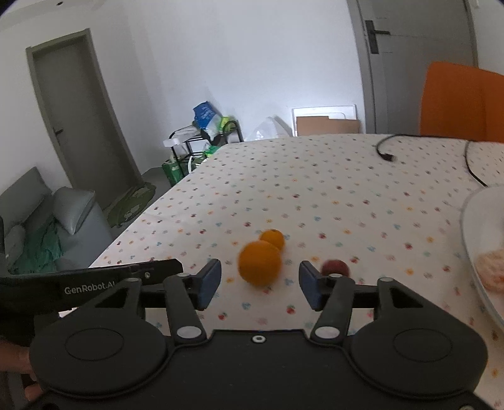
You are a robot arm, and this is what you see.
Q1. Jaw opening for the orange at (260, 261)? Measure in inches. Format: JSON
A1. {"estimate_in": 1.4}

